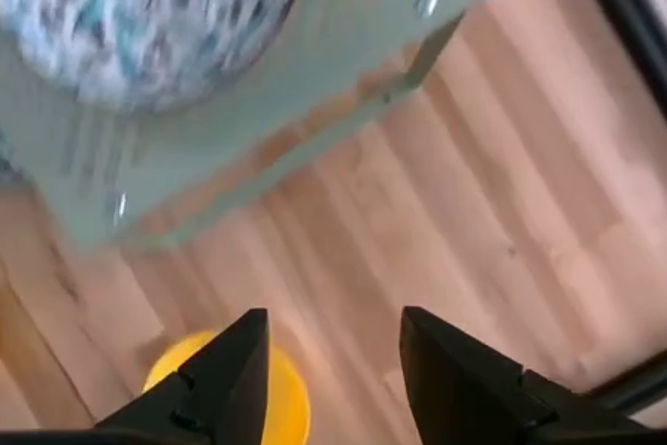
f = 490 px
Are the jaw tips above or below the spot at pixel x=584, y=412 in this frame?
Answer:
above
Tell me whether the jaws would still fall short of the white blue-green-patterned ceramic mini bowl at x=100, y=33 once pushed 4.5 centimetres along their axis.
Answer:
yes
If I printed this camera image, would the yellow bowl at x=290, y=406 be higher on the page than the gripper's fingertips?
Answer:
no
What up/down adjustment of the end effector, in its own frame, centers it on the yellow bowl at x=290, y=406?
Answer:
172 millimetres down
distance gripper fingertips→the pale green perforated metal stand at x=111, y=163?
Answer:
~164 millimetres
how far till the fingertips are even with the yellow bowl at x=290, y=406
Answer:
~184 millimetres
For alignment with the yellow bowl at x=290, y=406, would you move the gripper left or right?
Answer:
left
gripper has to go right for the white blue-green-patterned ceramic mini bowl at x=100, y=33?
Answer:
no
